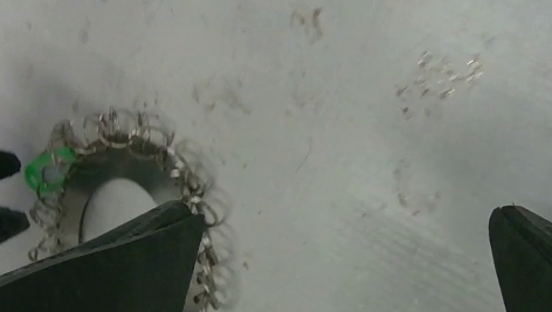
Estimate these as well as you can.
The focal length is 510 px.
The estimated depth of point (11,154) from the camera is 35.3 centimeters.
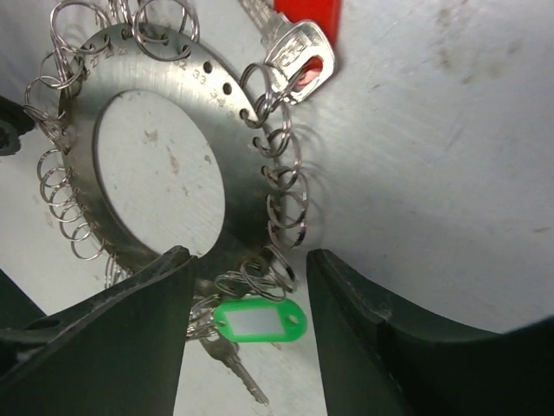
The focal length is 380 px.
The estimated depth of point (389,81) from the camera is 11.6 centimeters.
